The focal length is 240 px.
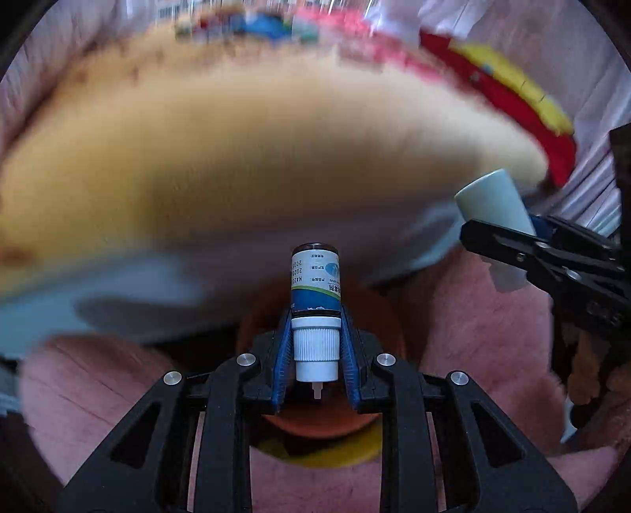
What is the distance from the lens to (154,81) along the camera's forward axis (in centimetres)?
14.4

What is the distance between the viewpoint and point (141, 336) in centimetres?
33.3

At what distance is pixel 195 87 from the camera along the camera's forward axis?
13.2 cm

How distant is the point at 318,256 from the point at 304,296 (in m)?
0.020

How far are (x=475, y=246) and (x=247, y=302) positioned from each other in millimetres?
309

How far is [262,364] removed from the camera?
81 mm

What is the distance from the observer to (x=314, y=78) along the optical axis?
0.164 metres

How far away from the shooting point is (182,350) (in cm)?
43.5

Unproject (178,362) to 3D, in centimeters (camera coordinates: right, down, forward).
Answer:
(-29.8, 22.8, 42.5)

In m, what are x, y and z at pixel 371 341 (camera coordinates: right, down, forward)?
(0.023, 0.035, 0.096)

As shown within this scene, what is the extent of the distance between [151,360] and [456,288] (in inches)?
13.68

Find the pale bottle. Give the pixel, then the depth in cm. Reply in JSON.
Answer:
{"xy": [495, 201], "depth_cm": 11.2}

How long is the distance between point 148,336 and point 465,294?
0.509m

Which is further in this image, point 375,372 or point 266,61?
point 266,61

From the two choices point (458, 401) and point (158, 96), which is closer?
point (458, 401)

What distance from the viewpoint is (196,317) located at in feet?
1.090

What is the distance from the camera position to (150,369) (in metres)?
0.160

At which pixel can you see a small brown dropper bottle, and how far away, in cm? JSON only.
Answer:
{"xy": [316, 280], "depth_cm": 10.8}

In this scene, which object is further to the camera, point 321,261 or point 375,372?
point 321,261
